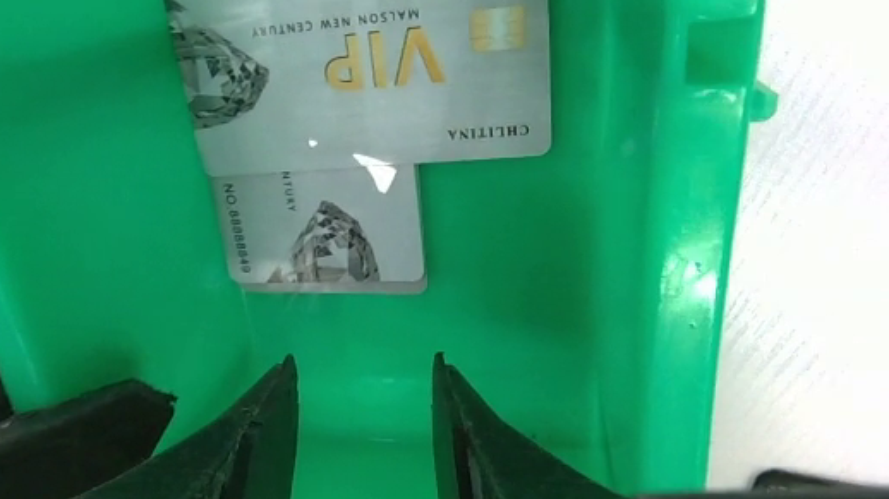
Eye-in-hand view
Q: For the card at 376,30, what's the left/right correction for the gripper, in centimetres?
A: right: 0.3
